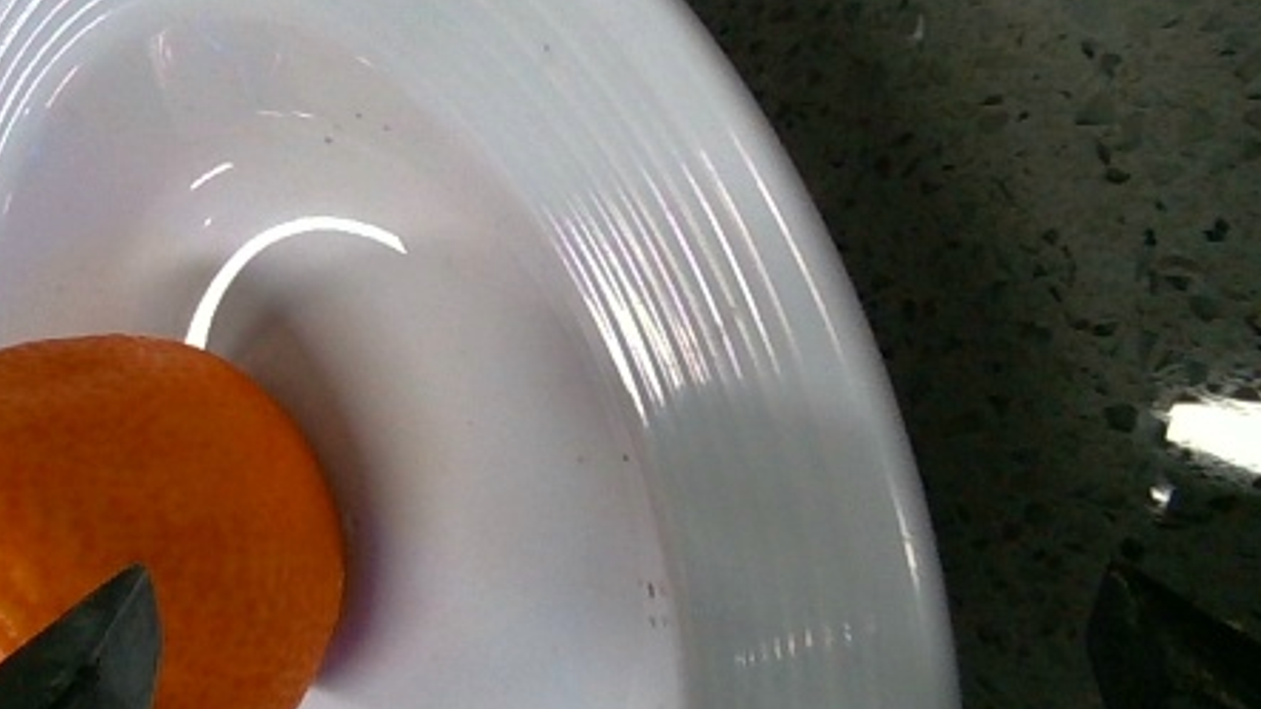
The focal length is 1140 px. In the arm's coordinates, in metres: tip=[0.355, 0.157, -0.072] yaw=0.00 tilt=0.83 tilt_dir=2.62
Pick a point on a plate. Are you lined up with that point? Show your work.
Plate: pixel (707, 385)
Going straight down, the gripper lands at: (686, 558)
Gap right in the image ≈ 0.003 m
Gap up in the image ≈ 0.018 m
Image right, in the arm's axes = (cos(yaw), sin(yaw)) = (cos(0.00), sin(0.00)) = (1.000, 0.000)
Image up, in the arm's axes = (-sin(yaw), cos(yaw)) = (0.000, 1.000)
Move = gap right · image right + gap up · image up = 0.003 · (1.000, 0.000) + 0.018 · (0.000, 1.000) = (0.003, 0.018) m
New position = tip + move = (0.355, 0.157) + (0.003, 0.018) = (0.358, 0.175) m
Length of the move = √(0.003² + 0.018²) = 0.018 m
Lined up (within 0.02 m)? 0.018 < 0.02, so yes
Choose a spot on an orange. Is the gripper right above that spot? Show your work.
Orange: pixel (83, 531)
Going straight down, the gripper lands at: (686, 558)
Gap right in the image ≈ -0.074 m
Gap up in the image ≈ -0.009 m, ignoring height (the point only appears above the landing spot because of the viewpoint)
Image right, in the arm's axes = (cos(yaw), sin(yaw)) = (cos(0.00), sin(0.00)) = (1.000, 0.000)
Image up, in the arm's axes = (-sin(yaw), cos(yaw)) = (0.000, 1.000)
Move = gap right · image right + gap up · image up = -0.074 · (1.000, 0.000) + (-0.009) · (0.000, 1.000) = (-0.074, -0.009) m
New position = tip + move = (0.355, 0.157) + (-0.074, -0.009) = (0.281, 0.148) m
Length of the move = √((-0.074)² + (-0.009)²) = 0.075 m
Lined up (within 0.02 m)? 0.075 ≥ 0.02, so no
